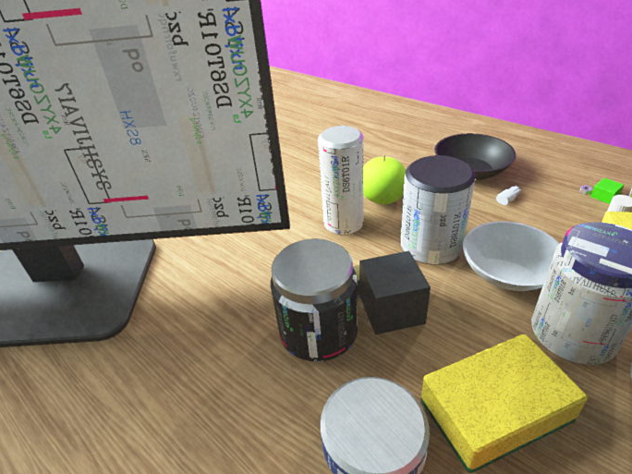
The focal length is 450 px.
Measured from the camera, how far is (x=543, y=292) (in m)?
0.425

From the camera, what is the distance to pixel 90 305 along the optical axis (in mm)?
511

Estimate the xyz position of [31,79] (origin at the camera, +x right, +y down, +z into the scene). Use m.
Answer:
(-0.245, -0.136, 0.378)

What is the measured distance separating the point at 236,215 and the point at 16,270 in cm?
31.6

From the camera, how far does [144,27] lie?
1.167 feet

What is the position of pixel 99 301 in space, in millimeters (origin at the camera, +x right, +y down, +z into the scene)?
(-249, 74, 514)

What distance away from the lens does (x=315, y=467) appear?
1.214 ft

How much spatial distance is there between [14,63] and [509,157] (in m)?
0.614

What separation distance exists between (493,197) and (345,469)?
43.7 centimetres

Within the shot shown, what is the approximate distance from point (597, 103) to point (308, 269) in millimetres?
710

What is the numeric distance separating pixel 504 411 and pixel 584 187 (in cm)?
40.6

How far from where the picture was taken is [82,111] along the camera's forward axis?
1.308ft

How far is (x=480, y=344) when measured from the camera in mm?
450

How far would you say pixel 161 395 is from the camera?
0.428 meters

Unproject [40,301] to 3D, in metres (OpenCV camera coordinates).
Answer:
(-0.322, 0.075, 0.520)

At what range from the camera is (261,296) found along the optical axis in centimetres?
51.8

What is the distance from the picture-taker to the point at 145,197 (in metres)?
0.460
